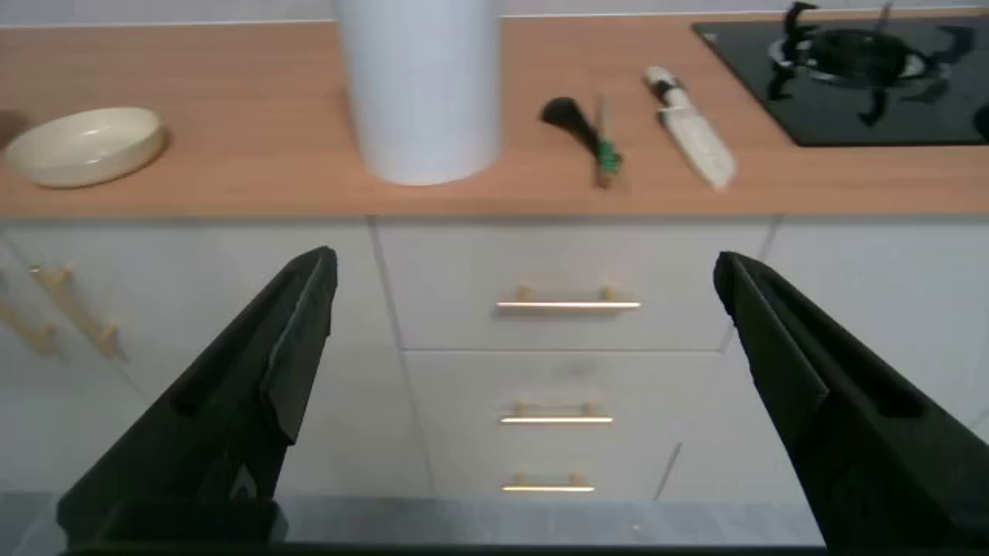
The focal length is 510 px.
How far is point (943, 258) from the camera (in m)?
0.506
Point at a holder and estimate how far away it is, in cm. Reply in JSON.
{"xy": [418, 85], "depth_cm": 40.6}
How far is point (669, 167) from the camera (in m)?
0.497
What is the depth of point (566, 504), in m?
1.007
